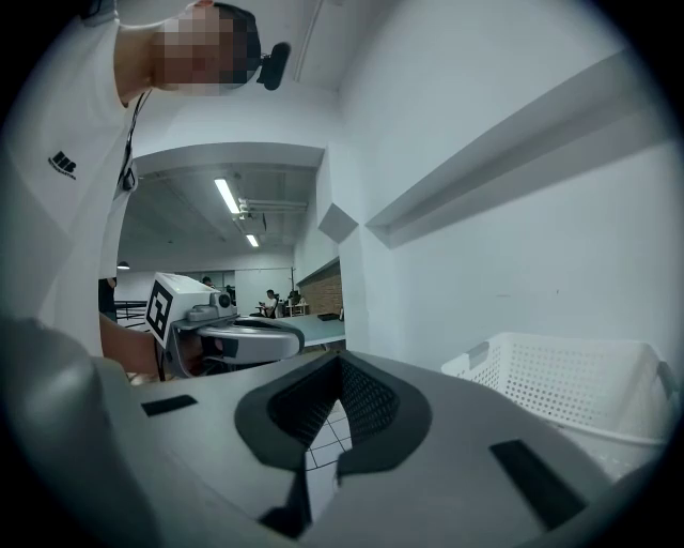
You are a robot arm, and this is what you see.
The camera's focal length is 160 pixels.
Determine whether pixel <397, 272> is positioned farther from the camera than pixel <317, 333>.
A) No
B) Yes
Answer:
A)
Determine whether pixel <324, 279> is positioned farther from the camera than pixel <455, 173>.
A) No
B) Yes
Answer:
B)
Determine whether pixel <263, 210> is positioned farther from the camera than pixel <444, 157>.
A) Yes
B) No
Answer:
A)
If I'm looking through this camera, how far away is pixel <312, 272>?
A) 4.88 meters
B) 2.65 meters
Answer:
B)
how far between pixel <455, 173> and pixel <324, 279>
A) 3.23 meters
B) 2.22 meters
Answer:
B)
